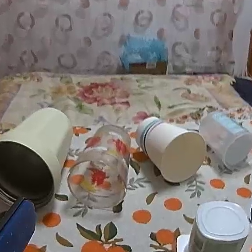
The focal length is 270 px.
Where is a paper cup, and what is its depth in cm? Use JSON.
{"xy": [173, 148], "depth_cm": 31.7}
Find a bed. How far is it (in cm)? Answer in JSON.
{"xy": [127, 92], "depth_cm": 133.7}
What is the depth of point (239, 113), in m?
1.16
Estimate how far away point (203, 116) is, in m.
1.06
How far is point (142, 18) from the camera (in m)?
2.09
